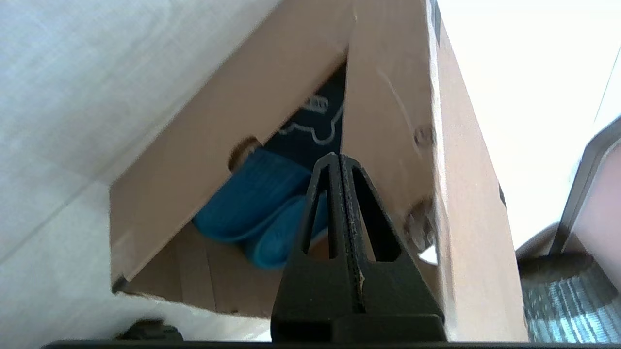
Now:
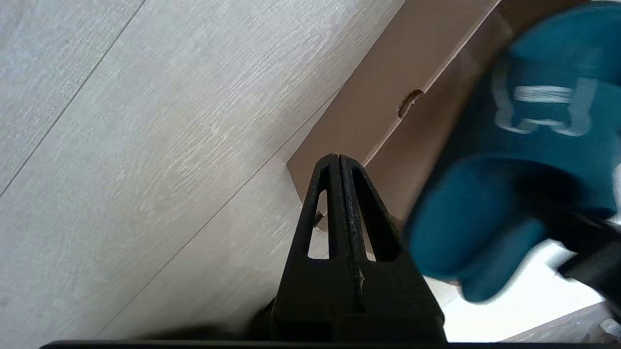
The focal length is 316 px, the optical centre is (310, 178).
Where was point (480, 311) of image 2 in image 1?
hidden
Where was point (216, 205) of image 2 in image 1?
[21, 233]
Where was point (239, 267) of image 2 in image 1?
[76, 299]
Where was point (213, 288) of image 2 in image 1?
[40, 326]
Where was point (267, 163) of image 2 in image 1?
[95, 179]
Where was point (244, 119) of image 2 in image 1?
[46, 123]
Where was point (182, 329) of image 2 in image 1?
out of view
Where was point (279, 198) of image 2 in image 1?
[121, 220]
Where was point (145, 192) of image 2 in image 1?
out of view
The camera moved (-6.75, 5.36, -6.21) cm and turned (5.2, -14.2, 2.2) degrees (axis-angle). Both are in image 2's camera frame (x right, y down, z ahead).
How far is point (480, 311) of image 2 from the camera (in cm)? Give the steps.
In image 1: hidden, so can't triangulate
Estimated depth: about 69.5 cm
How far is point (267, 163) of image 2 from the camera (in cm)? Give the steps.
In image 1: (95, 179)
Lens distortion: small
Without the rotation = (95, 179) rotated by (-5.2, 14.2, -2.2) degrees = (195, 212)
Disparity in x = 195 - 267 = -72 px
Pixels from centre = 195 - 310 = -115 px
Depth = (focal length * move right - pixels from centre * move ahead) / disparity = (316 * (-6.75) - (-115) * (-6.21)) / (-72) = (-2133 - 714.15) / (-72) = -2847.15 / (-72) = 39.5 cm
